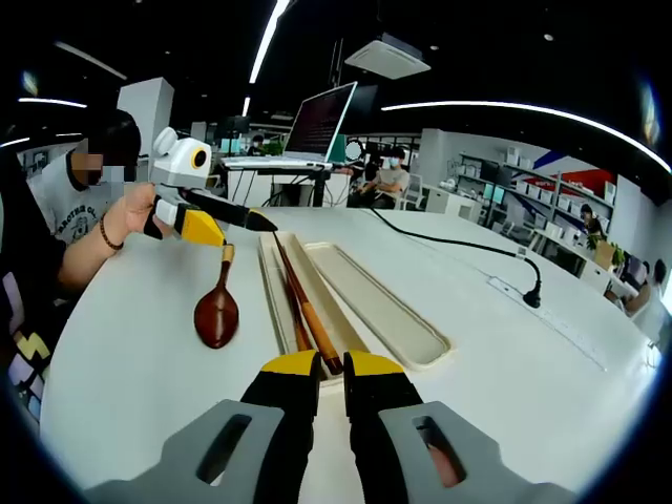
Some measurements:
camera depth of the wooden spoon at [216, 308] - 16 cm
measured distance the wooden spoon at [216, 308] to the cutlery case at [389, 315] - 16 cm
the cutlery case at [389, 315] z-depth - 21 cm
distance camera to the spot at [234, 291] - 21 cm
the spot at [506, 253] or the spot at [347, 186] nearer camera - the spot at [506, 253]
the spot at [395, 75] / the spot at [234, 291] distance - 382 cm
